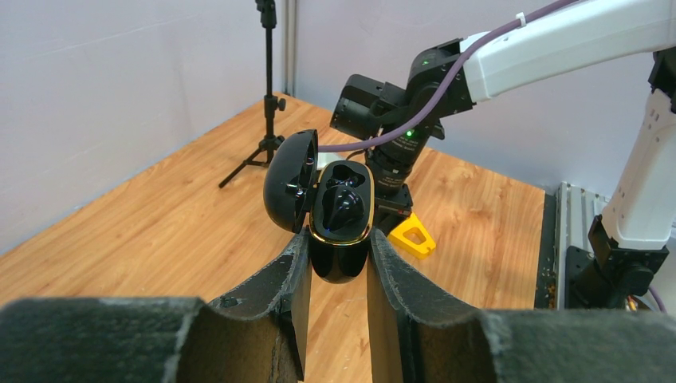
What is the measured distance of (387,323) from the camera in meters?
0.08

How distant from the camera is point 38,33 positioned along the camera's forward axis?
42.8cm

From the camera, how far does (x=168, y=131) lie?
0.66 m

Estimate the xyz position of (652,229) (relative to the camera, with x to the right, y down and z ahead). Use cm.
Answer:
(37.2, 4.2, 41.1)

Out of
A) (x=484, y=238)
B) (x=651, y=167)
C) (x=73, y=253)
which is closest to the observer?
(x=651, y=167)

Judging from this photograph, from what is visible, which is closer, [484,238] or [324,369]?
[324,369]

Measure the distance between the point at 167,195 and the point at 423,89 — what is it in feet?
1.56

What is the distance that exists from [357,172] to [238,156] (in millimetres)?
617

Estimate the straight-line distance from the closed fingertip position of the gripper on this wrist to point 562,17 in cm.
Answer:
30.1

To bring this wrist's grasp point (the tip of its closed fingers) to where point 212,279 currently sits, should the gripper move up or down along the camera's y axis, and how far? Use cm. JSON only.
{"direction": "down", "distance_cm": 10.5}

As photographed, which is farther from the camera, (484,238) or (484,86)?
(484,238)

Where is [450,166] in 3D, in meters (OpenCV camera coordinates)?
(0.236, -0.063, 0.769)

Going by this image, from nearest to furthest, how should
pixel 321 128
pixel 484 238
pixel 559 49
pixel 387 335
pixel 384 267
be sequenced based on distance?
pixel 387 335
pixel 384 267
pixel 559 49
pixel 484 238
pixel 321 128

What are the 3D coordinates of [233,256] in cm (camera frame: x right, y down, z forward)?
(-17.0, 9.5, 52.7)

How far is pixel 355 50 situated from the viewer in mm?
822

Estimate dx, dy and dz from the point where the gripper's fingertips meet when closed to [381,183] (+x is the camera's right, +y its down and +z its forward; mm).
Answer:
(50, -31, 299)

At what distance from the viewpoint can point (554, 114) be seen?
0.70 metres

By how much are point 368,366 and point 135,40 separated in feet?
1.95

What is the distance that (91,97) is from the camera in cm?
51.3

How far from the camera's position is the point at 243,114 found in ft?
2.71

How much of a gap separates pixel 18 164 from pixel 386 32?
0.69m

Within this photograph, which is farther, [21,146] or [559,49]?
[21,146]

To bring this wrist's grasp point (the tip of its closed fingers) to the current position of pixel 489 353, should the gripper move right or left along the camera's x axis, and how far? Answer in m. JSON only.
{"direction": "right", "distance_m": 0.016}

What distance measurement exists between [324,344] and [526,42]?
406mm

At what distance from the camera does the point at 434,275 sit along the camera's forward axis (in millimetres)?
543

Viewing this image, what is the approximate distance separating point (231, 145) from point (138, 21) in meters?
0.27

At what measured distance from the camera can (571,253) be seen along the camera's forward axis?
1.975 feet
